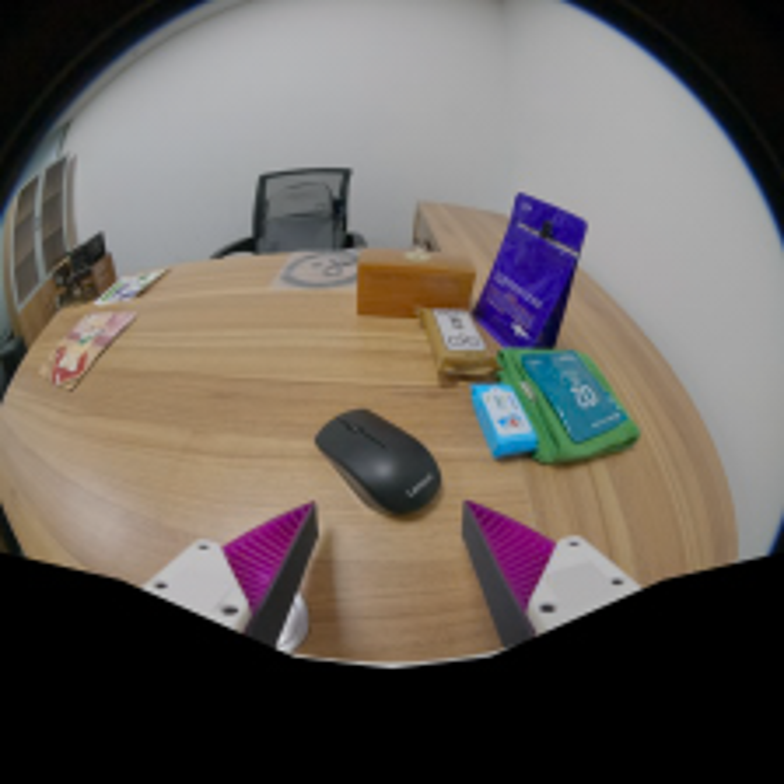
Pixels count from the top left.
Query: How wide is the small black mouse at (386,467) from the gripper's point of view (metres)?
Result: roughly 0.056 metres
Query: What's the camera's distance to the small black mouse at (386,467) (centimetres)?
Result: Depth: 21.5 centimetres.
